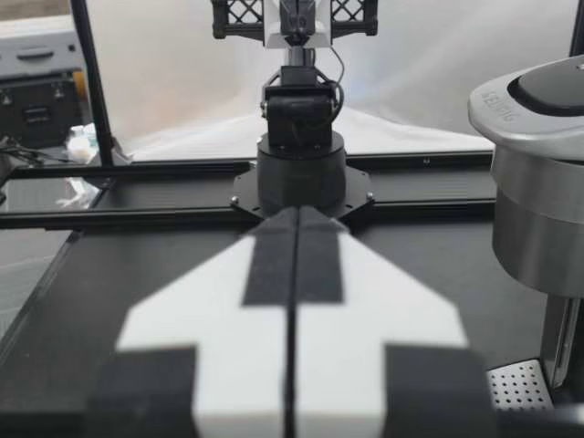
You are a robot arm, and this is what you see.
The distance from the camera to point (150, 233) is 80 centimetres.
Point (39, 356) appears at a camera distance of 58 centimetres.
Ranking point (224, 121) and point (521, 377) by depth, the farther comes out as point (224, 121).
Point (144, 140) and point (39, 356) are 55 centimetres apart.
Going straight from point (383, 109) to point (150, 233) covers 50 centimetres.
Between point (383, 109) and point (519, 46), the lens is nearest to point (519, 46).
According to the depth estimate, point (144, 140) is 105 centimetres from the camera.
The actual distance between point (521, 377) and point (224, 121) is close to 73 centimetres.
